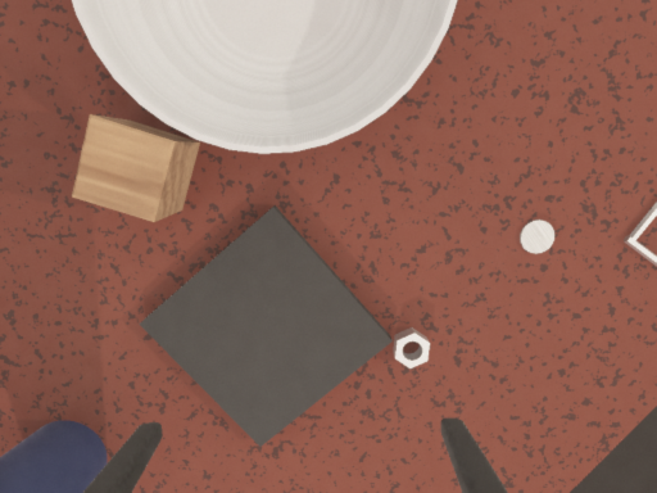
Input: quick check: the block at pixel column 134, row 168 left or right of the tool tip
Reply in plain English.
Output: Left, judging by the image.
Input: quick check: the tile at pixel column 267, row 328 left or right of the tool tip
Reply in plain English.
Output: Left, judging by the image.
Input: quick check: the coin at pixel column 537, row 236 left or right of the tool tip
Reply in plain English.
Output: Right, judging by the image.
Input: quick check: the nut at pixel column 417, row 354 left or right of the tool tip
Reply in plain English.
Output: Right, judging by the image.
Input: quick check: the surface at column 267, row 261 left or right of the tool tip
Reply in plain English.
Output: Left, judging by the image.
Input: quick check: the surface at column 520, row 480 left or right of the tool tip
Reply in plain English.
Output: Right, judging by the image.
Input: What direction, left or right, puts the gripper in line with the surface at column 187, row 72? Reply in plain English.
Output: Left for the surface at column 187, row 72.
